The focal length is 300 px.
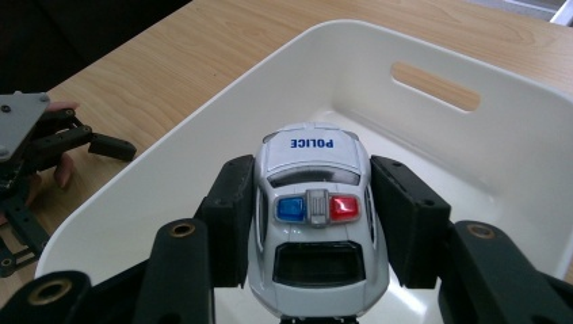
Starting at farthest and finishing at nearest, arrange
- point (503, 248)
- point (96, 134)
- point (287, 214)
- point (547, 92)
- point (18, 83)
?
point (18, 83) > point (96, 134) > point (547, 92) > point (287, 214) > point (503, 248)

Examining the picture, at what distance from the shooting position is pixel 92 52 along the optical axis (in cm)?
94.0

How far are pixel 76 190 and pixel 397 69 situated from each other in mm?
367

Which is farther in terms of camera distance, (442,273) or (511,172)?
(511,172)

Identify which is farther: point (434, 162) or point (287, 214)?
point (434, 162)

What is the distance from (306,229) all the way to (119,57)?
1.475 feet

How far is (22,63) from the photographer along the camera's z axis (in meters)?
0.839

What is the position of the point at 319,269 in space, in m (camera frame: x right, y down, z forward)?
(0.009, 0.029, 0.078)

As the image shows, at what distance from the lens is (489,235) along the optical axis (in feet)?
0.213

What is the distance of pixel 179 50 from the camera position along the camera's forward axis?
1.339 ft

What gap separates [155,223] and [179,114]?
0.163 metres

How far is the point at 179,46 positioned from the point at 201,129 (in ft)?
0.873

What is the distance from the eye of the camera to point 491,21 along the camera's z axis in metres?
0.357

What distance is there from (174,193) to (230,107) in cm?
7.5

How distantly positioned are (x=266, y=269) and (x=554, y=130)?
20.5 centimetres

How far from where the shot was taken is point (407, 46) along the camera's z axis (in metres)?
0.217

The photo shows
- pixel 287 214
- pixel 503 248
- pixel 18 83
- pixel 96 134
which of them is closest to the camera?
pixel 503 248

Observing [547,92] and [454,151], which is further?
[454,151]

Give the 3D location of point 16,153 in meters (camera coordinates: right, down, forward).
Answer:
(-0.187, -0.006, 0.203)

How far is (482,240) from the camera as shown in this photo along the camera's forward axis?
0.063 meters

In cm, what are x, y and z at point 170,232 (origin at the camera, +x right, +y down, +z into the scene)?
(-2.6, 1.6, 6.5)

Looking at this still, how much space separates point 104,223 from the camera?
0.600 ft

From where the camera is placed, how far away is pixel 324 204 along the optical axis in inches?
3.16
